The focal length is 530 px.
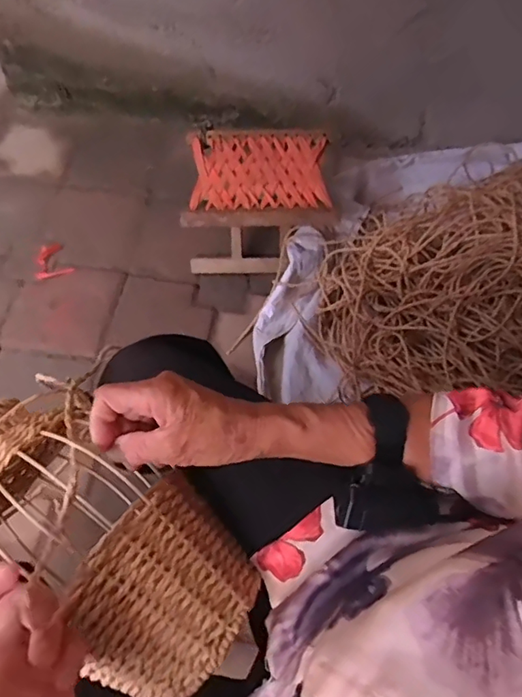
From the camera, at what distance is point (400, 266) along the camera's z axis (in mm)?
951

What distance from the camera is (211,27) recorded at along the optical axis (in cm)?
106.9

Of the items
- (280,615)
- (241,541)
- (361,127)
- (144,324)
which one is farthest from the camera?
(361,127)

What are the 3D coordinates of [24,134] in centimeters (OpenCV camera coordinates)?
(-57.6, -52.1, 128.7)

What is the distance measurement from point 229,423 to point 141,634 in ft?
0.493

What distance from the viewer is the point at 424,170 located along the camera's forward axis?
1.278 m

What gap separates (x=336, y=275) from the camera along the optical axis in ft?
3.209

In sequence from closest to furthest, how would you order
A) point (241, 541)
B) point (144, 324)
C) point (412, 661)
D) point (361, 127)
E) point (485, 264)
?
1. point (412, 661)
2. point (241, 541)
3. point (485, 264)
4. point (144, 324)
5. point (361, 127)

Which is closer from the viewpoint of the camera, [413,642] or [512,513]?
[413,642]

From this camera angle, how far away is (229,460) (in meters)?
0.381

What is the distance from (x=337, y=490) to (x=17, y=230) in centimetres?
103.4

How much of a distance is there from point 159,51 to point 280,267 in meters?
0.536

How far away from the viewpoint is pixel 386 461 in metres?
0.383

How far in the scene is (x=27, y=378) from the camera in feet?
3.265

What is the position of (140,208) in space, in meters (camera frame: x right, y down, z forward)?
(-0.268, -0.311, 1.172)

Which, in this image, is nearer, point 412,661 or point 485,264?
point 412,661

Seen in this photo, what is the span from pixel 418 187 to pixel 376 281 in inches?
19.56

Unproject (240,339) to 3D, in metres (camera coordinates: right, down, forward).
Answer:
(-0.041, -0.017, 1.043)

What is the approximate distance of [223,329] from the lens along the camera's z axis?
1054mm

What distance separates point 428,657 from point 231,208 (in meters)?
0.821

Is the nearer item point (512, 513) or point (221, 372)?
point (512, 513)

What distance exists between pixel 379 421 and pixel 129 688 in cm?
25.8

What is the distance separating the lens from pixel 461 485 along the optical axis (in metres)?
0.387
